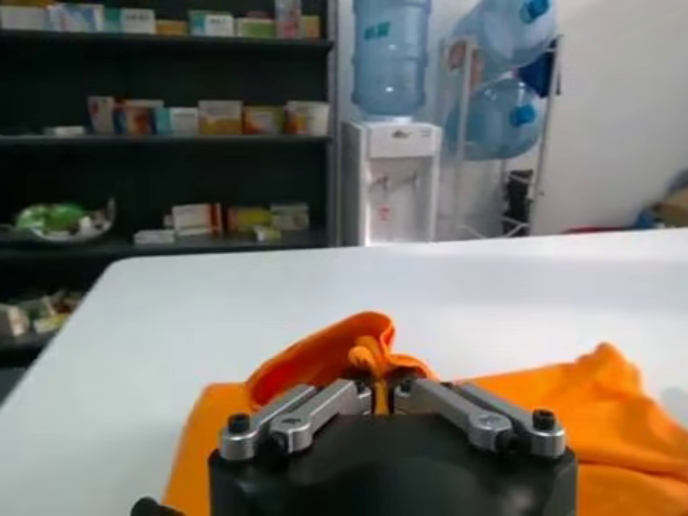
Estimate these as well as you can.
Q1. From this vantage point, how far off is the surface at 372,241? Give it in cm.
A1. 169.8 cm.

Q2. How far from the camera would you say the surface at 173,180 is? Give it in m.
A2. 1.795 m.

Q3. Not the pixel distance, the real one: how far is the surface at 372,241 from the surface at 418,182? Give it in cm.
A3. 26.8 cm.

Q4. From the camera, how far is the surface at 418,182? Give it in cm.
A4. 164.8 cm.

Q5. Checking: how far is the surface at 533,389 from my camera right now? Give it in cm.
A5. 36.4 cm.

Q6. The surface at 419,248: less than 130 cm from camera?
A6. Yes.

